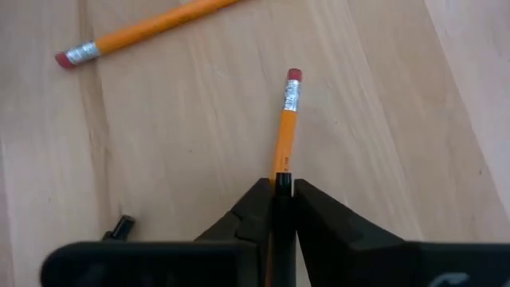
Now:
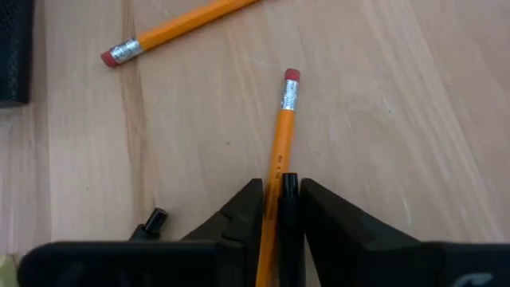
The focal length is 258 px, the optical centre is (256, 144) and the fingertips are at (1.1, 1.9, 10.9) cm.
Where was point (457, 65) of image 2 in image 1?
[389, 81]
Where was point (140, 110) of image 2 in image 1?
[102, 114]
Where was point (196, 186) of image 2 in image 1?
[162, 193]
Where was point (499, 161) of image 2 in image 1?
[419, 165]
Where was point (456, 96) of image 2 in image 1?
[389, 108]
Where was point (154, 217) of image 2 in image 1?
[121, 224]
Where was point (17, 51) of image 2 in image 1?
out of view
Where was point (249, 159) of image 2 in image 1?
[211, 166]
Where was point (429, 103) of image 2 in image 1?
[368, 115]
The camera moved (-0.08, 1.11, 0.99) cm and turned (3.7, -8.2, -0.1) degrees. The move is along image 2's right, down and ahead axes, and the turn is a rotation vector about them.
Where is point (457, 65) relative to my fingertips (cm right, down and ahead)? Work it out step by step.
In image 1: (389, 81)
Lens distortion: small
With the camera's turn undone = (389, 81) rotated by (-3.7, 8.2, 0.1) degrees = (438, 94)
Disparity in y = 94 - 65 = 29 px
Pixels from centre = 94 - 144 = -50 px
Depth = (focal length * move down - pixels from centre * move ahead) / disparity = (258 * 1.11 - (-50) * 0.99) / 29 = (286.38 - (-49.5)) / 29 = 335.88 / 29 = 11.6 cm
Right of the camera ~ 9.2 cm
Down from the camera ~ -3.6 cm
From the fingertips = (right, down, depth) - fingertips = (9.2, -3.6, 11.6) - (1.1, 1.9, 10.9) = (8.1, -5.5, 0.7) cm
Between the fingers? no
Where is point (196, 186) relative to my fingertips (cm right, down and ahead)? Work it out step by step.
In image 1: (162, 193)
Lens distortion: small
With the camera's turn undone = (162, 193) rotated by (-3.7, 8.2, 0.1) degrees = (201, 208)
Disparity in y = 208 - 186 = 22 px
Pixels from centre = 208 - 144 = 64 px
Depth = (focal length * move down - pixels from centre * move ahead) / disparity = (258 * 1.11 - 64 * 0.99) / 22 = (286.38 - 63.36) / 22 = 223.02 / 22 = 10.1 cm
Right of the camera = (x - centre x) * depth / focal length = (196 - 256) * 10.1 / 258 = -2.3 cm
Down from the camera = (y - centre y) * depth / focal length = (186 - 144) * 10.1 / 258 = 1.6 cm
From the fingertips = (right, down, depth) - fingertips = (-2.3, 1.6, 10.1) - (1.1, 1.9, 10.9) = (-3.4, -0.3, -0.8) cm
Between the fingers? maybe
